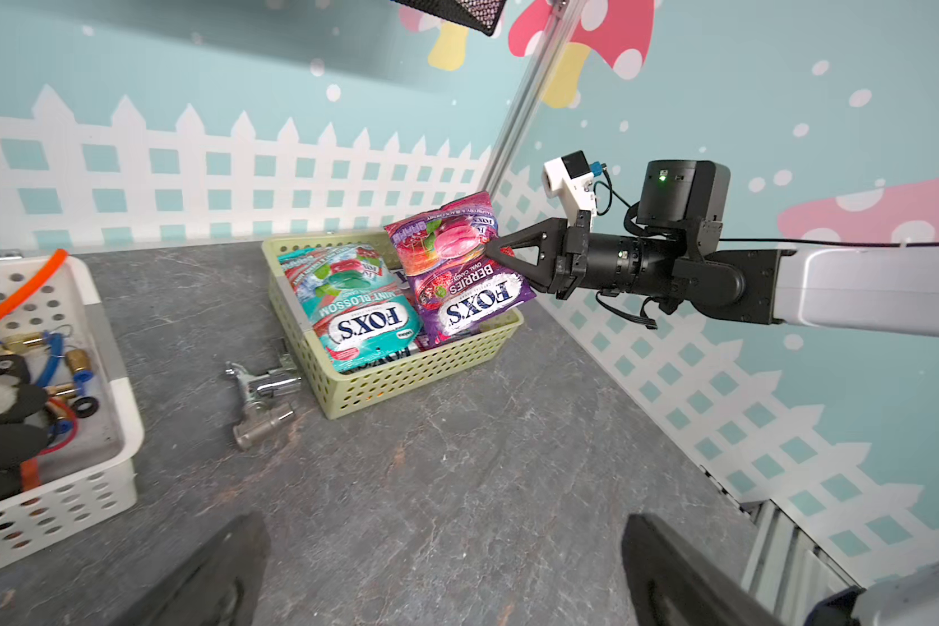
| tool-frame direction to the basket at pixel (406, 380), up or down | down |
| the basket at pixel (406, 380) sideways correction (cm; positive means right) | -3.7 |
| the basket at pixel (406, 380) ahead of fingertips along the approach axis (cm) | 30.6 |
